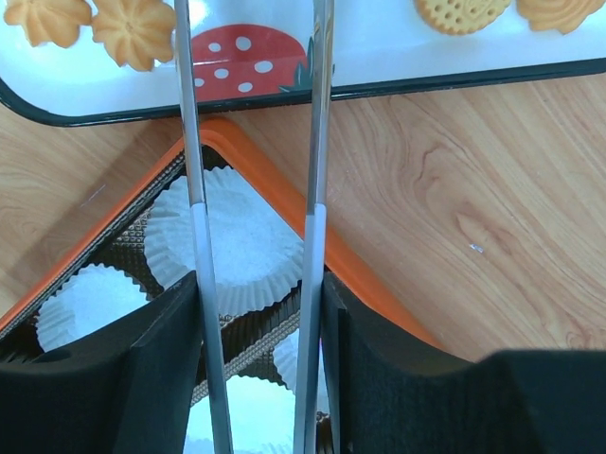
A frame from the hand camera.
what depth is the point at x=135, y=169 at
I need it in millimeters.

230 mm

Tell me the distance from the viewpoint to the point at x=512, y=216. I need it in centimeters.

25.4 cm

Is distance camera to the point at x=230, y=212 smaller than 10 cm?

no

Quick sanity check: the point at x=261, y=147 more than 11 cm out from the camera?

yes

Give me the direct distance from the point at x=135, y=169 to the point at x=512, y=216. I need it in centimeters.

22.7 cm

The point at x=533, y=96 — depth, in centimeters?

22.7 cm

